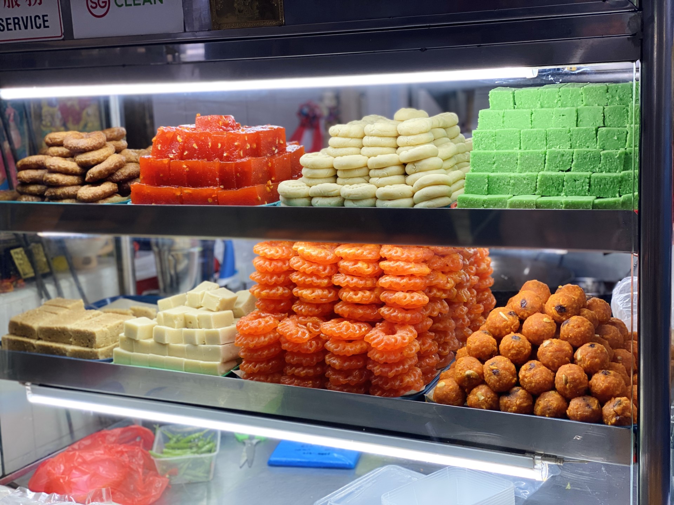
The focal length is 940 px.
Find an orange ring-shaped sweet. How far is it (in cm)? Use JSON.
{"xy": [345, 328], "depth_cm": 133.5}
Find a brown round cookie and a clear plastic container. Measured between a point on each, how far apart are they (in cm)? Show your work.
Brown round cookie: at (84, 141), depth ~ 153.1 cm
Clear plastic container: at (185, 463), depth ~ 166.2 cm
Offset across the image ~ 57.3 cm
Depth offset = 166.2 - 153.1 = 13.1 cm
Distance = sqrt(offset across the image**2 + depth offset**2) = sqrt(57.3**2 + 13.1**2) = 58.8 cm
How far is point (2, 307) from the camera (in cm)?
171.1
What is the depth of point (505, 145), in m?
1.255
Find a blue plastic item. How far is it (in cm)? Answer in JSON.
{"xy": [311, 456], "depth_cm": 164.5}
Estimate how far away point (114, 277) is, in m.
1.990
